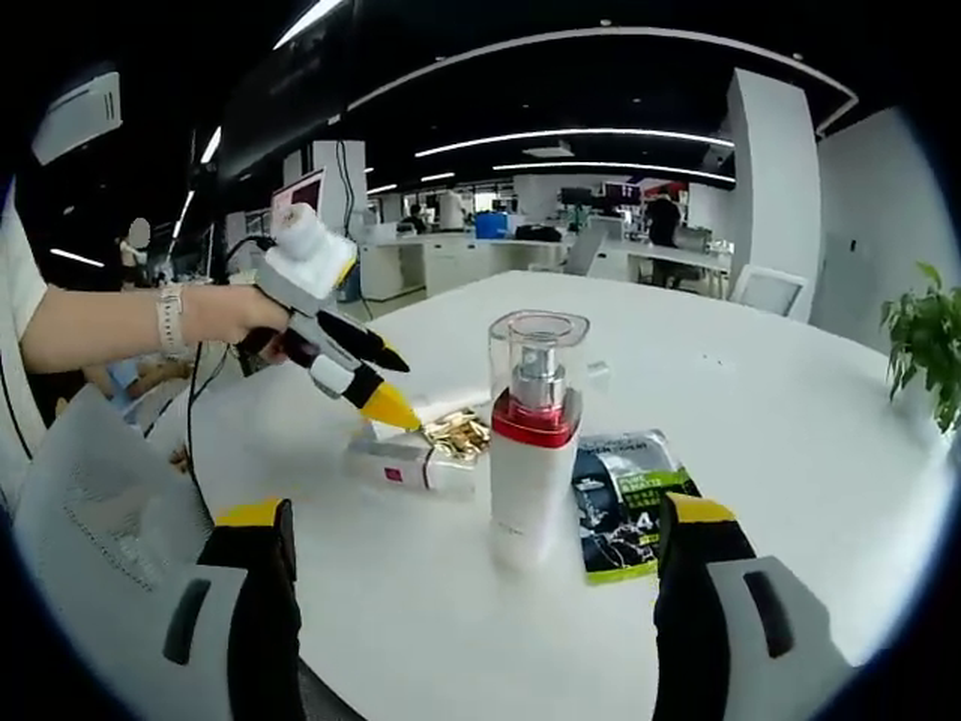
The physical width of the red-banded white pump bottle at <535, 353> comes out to 4 cm.
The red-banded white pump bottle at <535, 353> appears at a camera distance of 12 cm.
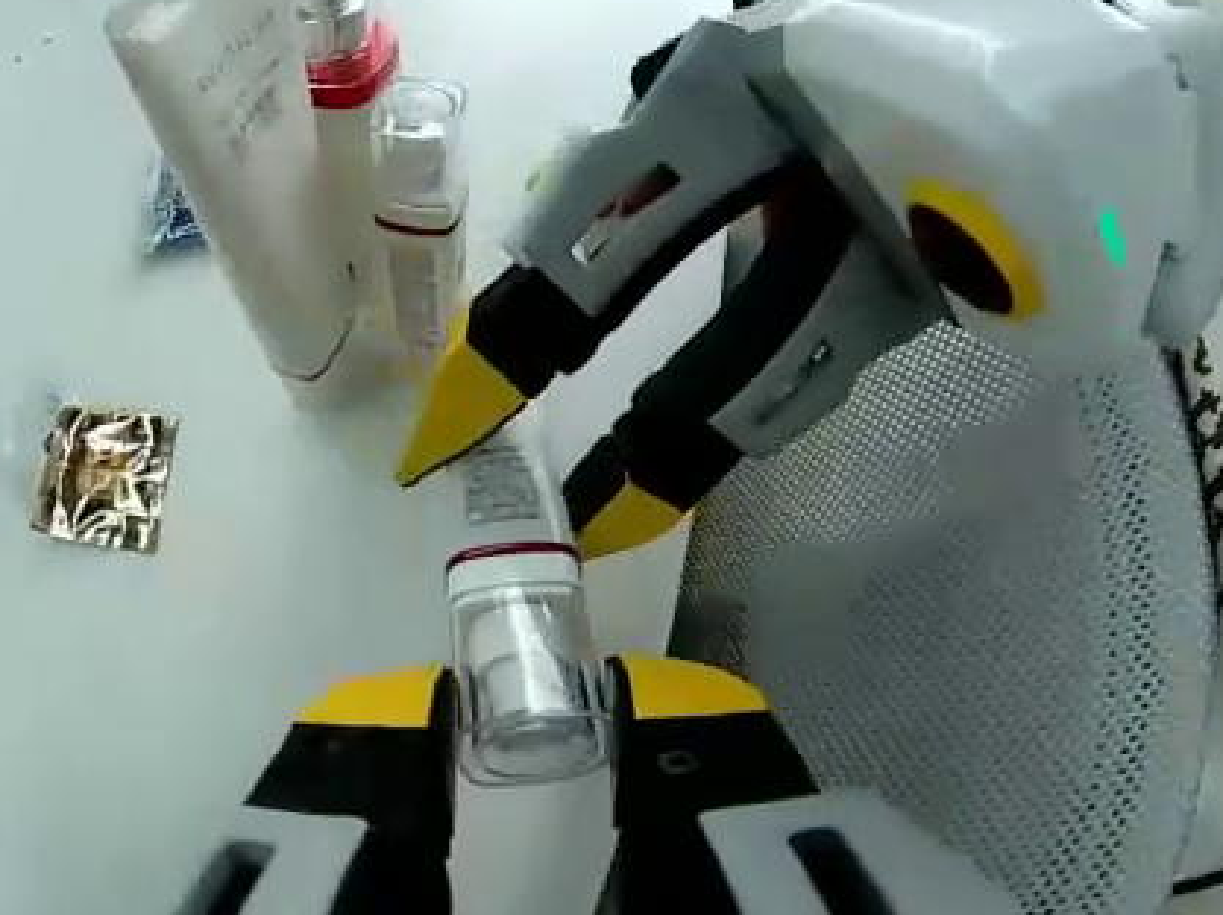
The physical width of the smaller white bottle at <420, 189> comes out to 3 cm.
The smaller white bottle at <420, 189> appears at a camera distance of 18 cm.
